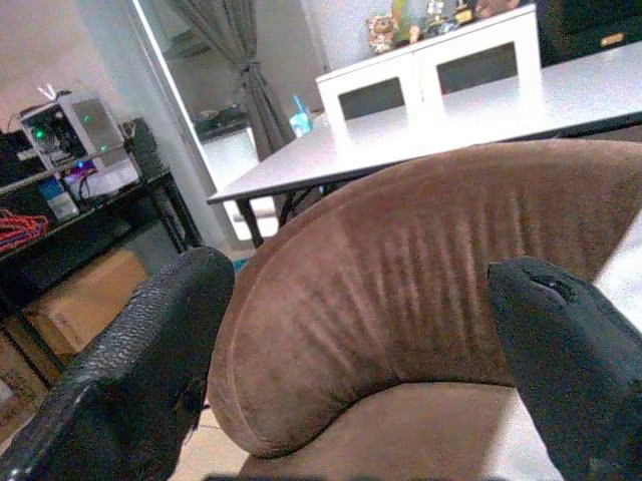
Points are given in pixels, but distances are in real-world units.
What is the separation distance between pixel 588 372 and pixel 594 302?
0.014 m

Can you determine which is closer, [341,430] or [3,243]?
[341,430]

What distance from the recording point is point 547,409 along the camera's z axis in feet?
0.251

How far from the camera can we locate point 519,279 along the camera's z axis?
0.283 ft

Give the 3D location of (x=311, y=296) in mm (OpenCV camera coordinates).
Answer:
(-22, 96, 704)

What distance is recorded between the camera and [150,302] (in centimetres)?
7.2

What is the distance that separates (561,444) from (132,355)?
0.075m

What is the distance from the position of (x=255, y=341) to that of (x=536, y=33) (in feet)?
3.756

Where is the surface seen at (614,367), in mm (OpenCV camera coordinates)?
(44, 19, 61)

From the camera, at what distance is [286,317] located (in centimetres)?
68.5

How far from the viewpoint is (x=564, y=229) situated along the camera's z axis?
576 millimetres

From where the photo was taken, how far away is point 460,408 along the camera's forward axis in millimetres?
656

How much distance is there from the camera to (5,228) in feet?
4.357

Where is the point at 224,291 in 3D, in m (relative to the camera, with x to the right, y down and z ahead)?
(-0.023, 0.011, 0.092)

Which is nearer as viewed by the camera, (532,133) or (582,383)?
(582,383)

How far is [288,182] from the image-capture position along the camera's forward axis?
3.086 ft

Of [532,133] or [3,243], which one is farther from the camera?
[3,243]

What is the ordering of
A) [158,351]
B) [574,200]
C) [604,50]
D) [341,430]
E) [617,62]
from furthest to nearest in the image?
[604,50], [617,62], [341,430], [574,200], [158,351]

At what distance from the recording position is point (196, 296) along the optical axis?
0.259ft

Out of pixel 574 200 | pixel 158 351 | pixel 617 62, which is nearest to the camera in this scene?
pixel 158 351

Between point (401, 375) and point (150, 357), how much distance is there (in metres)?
0.740

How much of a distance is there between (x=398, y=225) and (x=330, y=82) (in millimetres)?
942

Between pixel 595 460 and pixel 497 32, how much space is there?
1.365 metres
